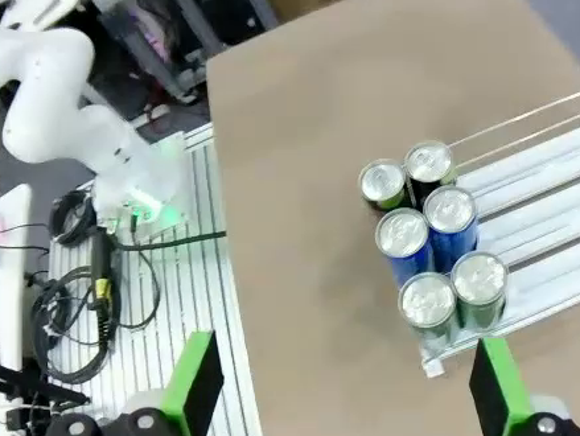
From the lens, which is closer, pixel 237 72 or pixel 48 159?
pixel 48 159

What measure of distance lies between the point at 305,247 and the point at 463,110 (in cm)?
30.5

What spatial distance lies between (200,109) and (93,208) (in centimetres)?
123.6

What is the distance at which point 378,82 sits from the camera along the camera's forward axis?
2.403 ft

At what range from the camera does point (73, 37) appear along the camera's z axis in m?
0.70

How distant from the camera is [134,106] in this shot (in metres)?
2.34

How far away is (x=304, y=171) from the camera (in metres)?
0.71

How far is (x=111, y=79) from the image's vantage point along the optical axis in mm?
2383

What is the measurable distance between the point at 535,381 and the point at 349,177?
375 millimetres

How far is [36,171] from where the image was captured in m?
2.56

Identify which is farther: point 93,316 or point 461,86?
point 93,316

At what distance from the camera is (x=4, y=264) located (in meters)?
1.04

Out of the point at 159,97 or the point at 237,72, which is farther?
the point at 159,97

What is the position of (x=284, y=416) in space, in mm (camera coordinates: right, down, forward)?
(-10, 249, 563)

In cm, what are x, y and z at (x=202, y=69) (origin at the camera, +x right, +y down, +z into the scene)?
(-39.9, -66.1, 204.2)

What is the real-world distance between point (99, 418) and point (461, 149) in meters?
0.80

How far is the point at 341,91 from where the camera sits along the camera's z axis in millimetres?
753

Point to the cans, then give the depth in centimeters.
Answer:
(437, 242), 46.4 centimeters
